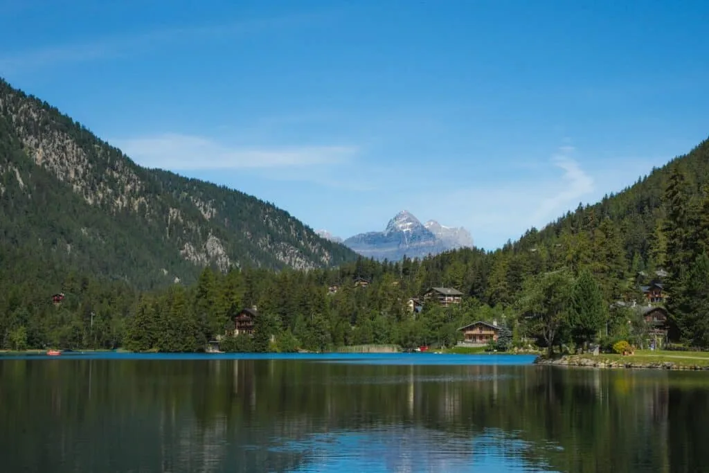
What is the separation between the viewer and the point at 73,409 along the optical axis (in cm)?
4997

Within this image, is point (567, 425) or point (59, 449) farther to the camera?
point (567, 425)

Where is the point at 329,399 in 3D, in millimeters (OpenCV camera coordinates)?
(-1738, 11235, 56250)

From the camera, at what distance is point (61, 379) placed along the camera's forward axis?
7838 cm

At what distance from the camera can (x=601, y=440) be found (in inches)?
1437

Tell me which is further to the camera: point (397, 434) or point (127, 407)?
point (127, 407)

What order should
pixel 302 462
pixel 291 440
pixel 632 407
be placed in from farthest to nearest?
1. pixel 632 407
2. pixel 291 440
3. pixel 302 462

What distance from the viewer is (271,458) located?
106 feet

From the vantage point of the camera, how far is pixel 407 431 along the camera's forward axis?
4041 cm

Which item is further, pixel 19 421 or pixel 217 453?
pixel 19 421

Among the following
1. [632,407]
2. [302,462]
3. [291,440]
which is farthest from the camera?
[632,407]

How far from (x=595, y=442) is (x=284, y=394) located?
29.8 m

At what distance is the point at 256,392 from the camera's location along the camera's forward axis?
62844mm

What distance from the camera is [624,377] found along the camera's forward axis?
79.2 metres

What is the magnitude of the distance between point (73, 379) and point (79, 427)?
129 ft

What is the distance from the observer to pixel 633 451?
3356cm

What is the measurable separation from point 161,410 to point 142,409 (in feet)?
4.59

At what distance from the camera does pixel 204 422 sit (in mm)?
43438

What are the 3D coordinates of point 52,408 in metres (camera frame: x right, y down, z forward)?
(-18.46, 10.53, 49.97)

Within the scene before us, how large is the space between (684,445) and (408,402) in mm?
22502

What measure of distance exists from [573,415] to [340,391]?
72.0 feet

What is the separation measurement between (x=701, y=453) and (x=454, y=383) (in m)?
40.9

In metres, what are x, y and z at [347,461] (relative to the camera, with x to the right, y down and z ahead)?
(-0.26, 8.74, 31.77)
